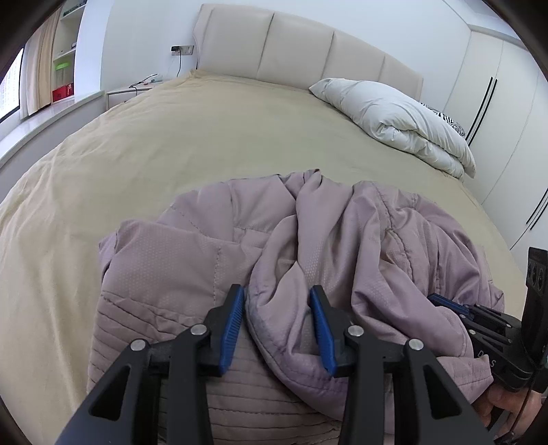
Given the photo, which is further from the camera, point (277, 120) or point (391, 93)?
point (391, 93)

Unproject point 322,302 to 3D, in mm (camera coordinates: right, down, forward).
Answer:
(24, 32, 96)

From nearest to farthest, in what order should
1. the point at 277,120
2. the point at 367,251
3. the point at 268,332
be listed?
1. the point at 268,332
2. the point at 367,251
3. the point at 277,120

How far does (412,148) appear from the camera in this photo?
0.692m

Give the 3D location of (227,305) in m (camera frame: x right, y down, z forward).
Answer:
(-0.021, 0.032, 0.091)

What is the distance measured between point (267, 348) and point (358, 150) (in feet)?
1.909

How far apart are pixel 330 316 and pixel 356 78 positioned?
5.431 ft

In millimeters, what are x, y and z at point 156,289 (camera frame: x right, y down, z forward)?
(-64, 30, 100)

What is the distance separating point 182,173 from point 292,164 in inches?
7.17

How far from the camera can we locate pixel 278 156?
35.1cm

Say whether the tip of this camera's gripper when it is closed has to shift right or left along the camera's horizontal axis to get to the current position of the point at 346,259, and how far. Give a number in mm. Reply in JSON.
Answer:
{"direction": "right", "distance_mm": 49}

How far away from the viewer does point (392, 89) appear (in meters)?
0.702

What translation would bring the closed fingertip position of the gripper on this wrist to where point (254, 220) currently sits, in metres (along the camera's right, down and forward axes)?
(-0.015, -0.047, 0.041)

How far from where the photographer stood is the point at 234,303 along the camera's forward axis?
0.094m

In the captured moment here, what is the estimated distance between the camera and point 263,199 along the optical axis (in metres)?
0.186

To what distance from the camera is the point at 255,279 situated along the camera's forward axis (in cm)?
11.6

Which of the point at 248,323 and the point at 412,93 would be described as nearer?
the point at 248,323

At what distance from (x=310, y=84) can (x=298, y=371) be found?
157.3 cm

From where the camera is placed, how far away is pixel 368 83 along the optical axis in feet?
2.524

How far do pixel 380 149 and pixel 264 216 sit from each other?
2.170 feet

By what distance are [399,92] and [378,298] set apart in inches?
42.79

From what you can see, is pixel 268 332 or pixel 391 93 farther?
pixel 391 93

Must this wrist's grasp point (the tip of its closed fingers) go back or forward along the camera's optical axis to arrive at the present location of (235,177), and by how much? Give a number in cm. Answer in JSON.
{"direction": "forward", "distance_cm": 14.0}

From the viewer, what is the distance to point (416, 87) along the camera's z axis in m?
1.087

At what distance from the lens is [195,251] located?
120 mm

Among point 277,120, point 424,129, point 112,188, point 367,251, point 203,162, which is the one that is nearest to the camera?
point 367,251

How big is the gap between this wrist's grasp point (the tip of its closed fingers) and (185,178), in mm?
190
